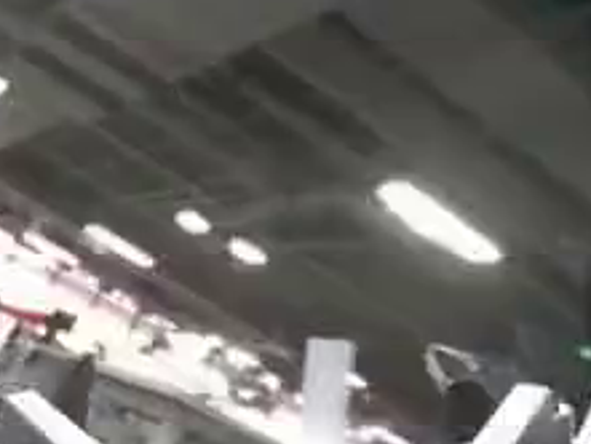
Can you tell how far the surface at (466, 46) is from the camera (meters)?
5.6 meters
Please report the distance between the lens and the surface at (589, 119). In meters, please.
5.8 meters
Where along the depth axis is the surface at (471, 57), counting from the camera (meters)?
5.7 meters
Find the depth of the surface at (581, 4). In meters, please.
5.0 meters
